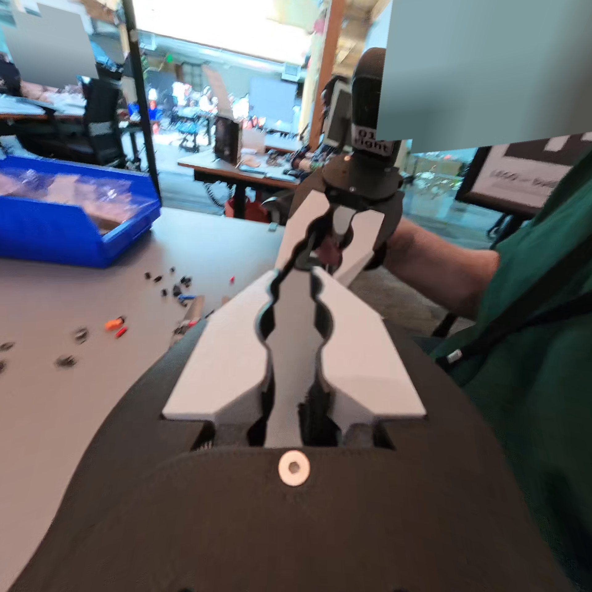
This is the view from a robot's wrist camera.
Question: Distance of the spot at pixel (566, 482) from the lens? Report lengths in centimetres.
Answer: 13.4 cm

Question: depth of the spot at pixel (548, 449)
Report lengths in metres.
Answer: 0.147 m

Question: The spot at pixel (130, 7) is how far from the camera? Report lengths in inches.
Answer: 40.4 in

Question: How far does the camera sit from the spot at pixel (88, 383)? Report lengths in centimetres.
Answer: 23.9 cm

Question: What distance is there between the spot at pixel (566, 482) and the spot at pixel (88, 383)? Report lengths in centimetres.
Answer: 36.2 cm

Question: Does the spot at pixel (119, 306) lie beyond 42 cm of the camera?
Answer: no

